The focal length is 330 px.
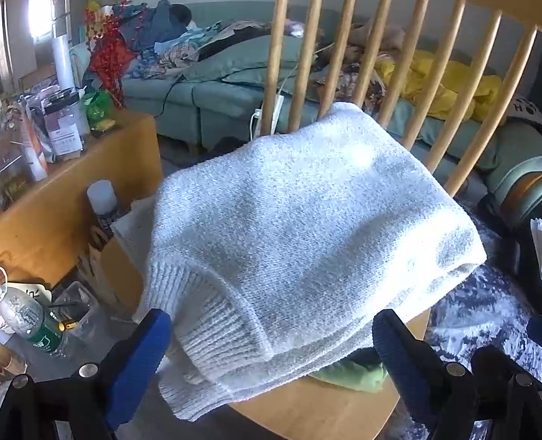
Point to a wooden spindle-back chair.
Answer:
[325, 417]

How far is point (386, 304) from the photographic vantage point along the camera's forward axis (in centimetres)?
20.2

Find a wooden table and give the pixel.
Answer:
(56, 216)

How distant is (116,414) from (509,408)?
0.298 feet

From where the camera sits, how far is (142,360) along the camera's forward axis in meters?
0.079

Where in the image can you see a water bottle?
[29, 319]

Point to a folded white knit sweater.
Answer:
(303, 243)

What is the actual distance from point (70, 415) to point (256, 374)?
7.50 inches

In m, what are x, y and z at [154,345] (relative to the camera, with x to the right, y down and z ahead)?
(-0.035, 0.037, 0.088)

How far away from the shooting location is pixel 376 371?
27.3 centimetres

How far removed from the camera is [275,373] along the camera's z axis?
0.224 m

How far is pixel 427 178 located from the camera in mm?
265

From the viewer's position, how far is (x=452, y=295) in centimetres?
39.8

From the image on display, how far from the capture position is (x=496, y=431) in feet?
0.158

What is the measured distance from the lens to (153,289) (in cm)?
19.0

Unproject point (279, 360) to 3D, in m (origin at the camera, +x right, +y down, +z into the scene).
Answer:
(0.006, 0.101, 0.220)
